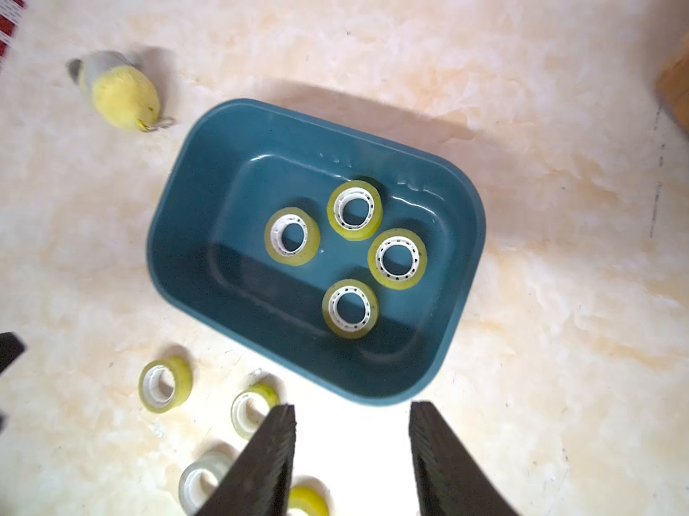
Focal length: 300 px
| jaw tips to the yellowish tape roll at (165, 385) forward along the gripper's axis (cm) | 15.0 |
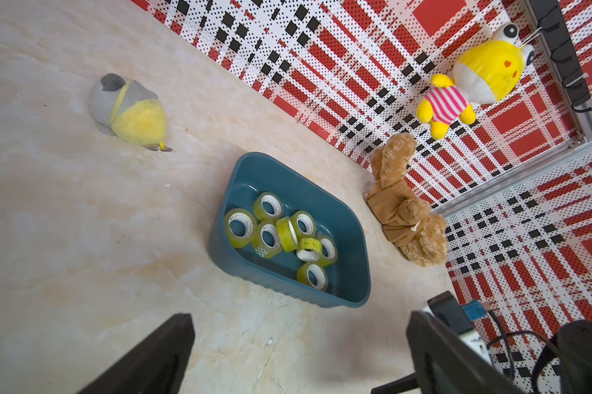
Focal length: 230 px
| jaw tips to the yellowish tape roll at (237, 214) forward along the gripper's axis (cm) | 21.3 |
